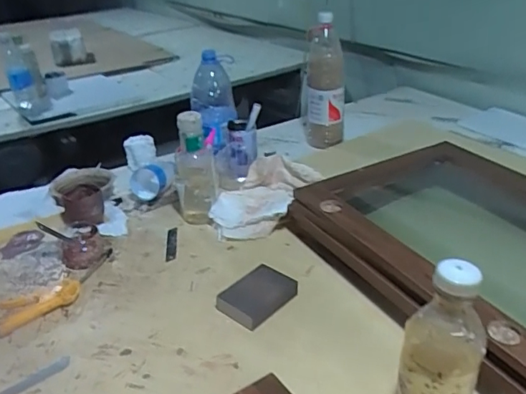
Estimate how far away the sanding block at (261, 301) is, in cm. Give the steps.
Endpoints: (228, 317), (283, 274)
Real size ~ 10.0 cm
Apparent size = sqrt((283 - 228)**2 + (317 - 274)**2) = 70 px
Focal length ~ 510 px
Depth = focal length * real size / apparent size = 510 * 10.0 / 70 = 72.9 cm
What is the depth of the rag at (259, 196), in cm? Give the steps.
Endpoints: (293, 161), (219, 238)
Real size ~ 19.6 cm
Apparent size = sqrt((293 - 219)**2 + (238 - 161)**2) = 107 px
Depth = focal length * real size / apparent size = 510 * 19.6 / 107 = 93.4 cm
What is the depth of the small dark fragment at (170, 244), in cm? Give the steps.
Endpoints: (172, 228), (170, 261)
Real size ~ 5.7 cm
Apparent size = sqrt((172 - 170)**2 + (261 - 228)**2) = 33 px
Depth = focal length * real size / apparent size = 510 * 5.7 / 33 = 88.1 cm
